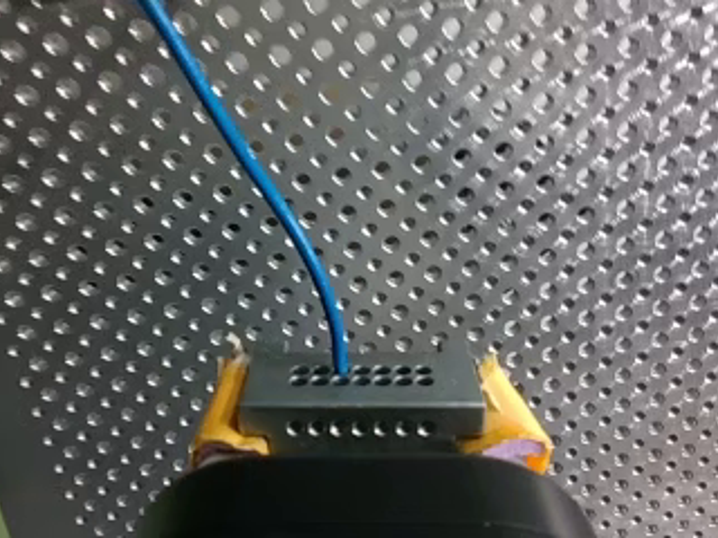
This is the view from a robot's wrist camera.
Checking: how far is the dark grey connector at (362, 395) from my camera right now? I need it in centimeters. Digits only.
11.4

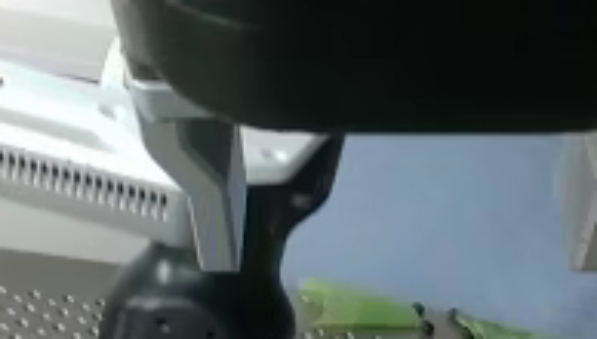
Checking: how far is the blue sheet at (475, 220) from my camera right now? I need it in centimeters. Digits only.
87.3

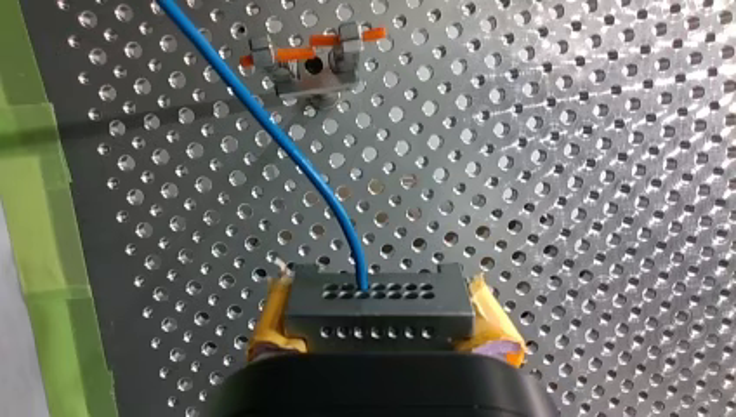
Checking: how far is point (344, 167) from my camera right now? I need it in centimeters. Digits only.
31.1

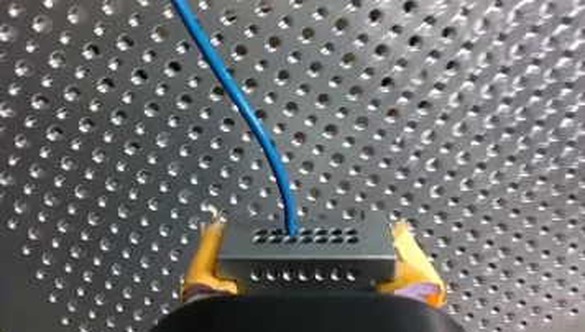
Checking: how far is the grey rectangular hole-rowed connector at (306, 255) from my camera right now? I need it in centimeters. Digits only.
11.3

